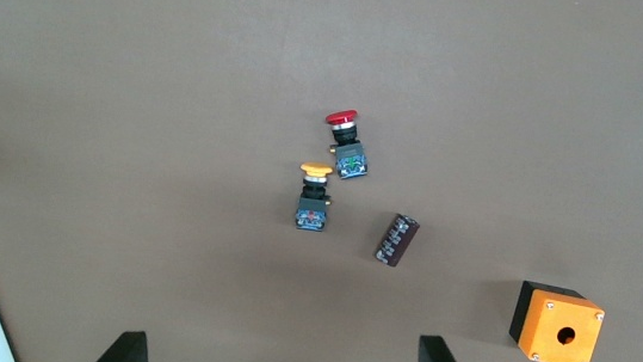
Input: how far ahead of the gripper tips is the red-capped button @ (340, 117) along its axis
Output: That'd be 0.395m.
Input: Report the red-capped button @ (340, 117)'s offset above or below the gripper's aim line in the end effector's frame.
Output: 0.087m up.
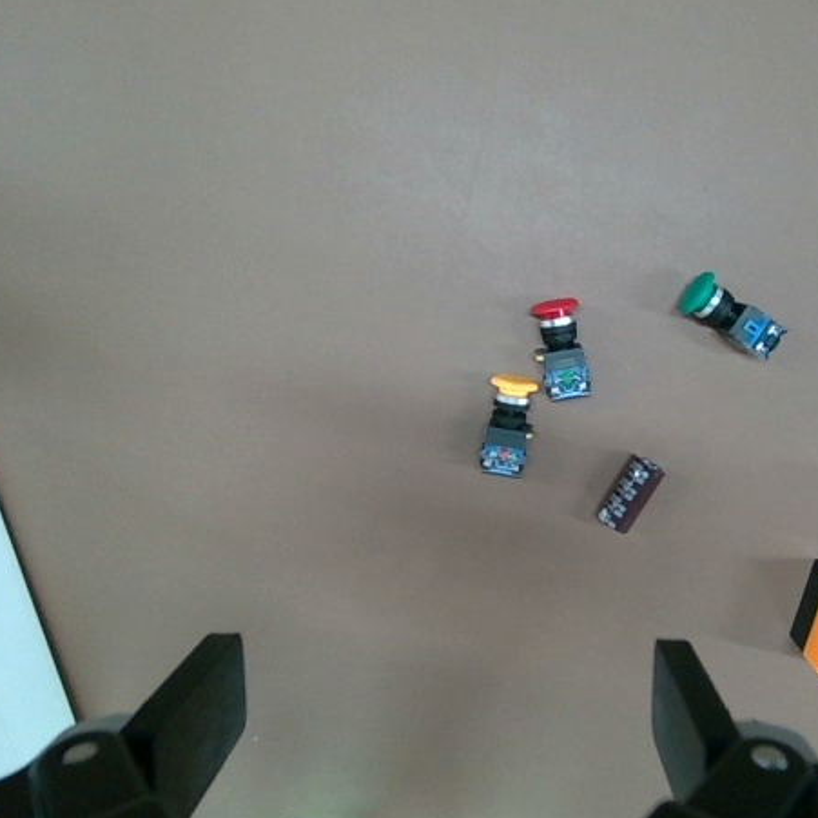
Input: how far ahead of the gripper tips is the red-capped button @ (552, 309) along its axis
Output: That'd be 0.401m.
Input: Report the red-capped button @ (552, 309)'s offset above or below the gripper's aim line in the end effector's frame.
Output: 0.087m up.
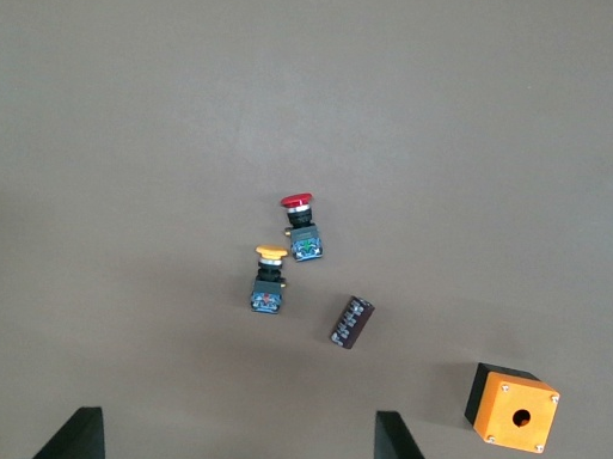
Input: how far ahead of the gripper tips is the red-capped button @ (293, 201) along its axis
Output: That'd be 0.397m.
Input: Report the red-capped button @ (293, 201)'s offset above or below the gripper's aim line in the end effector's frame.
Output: 0.077m up.
